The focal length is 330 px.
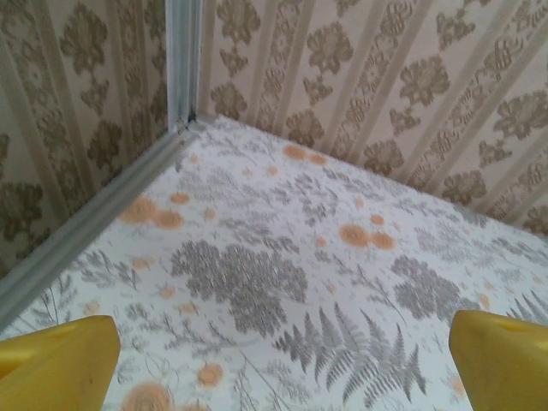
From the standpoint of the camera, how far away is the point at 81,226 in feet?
1.260

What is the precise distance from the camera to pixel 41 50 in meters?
0.311

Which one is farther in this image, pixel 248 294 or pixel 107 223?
pixel 107 223

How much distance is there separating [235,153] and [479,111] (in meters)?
0.359

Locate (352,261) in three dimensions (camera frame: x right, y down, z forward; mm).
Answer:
(95, 70, 418)

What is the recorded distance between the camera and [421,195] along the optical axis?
54.2 cm

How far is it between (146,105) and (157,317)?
33.8 cm

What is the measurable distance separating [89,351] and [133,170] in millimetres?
424

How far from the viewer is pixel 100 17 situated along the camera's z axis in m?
0.364

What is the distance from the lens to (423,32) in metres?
0.427

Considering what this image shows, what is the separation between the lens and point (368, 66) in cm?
47.4

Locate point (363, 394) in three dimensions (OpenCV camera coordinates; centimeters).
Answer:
(8.1, 17.7, 31.0)

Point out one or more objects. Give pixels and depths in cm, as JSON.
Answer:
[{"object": "patterned walls", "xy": [360, 77], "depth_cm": 48.7}, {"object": "upright post", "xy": [181, 60], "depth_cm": 52.7}, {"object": "floral table", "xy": [258, 274], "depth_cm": 37.8}, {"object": "grey metal rail", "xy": [95, 215], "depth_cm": 39.8}]

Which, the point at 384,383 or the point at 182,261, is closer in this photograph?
the point at 384,383

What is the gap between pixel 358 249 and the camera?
434mm

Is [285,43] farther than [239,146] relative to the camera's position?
No

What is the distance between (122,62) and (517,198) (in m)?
0.617

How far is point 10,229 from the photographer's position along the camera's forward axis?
1.155 feet
